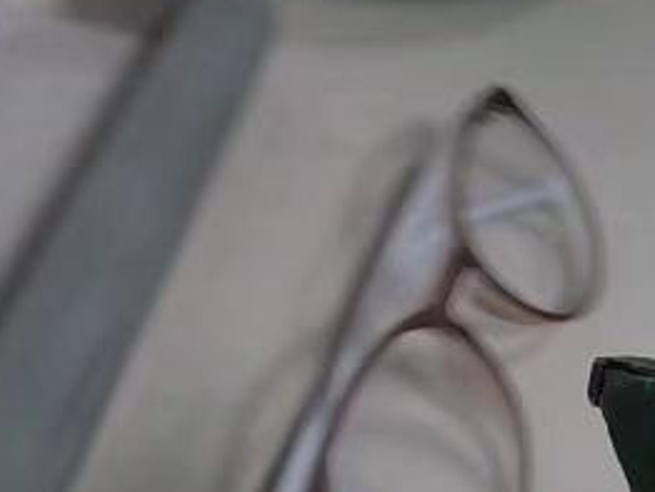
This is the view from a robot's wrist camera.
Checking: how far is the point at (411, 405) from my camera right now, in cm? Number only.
19.9

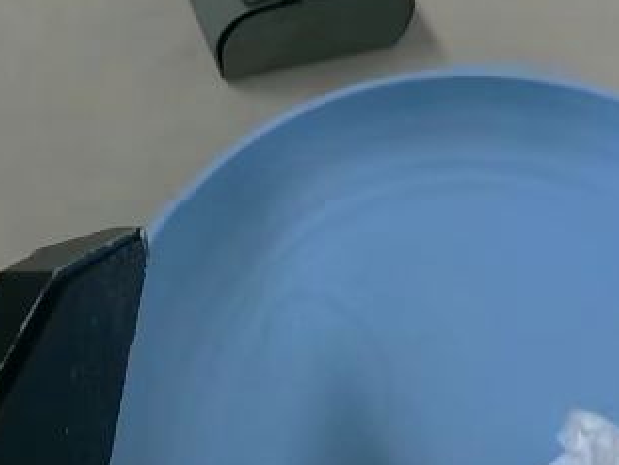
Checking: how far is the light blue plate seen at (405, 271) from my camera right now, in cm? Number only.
16.0

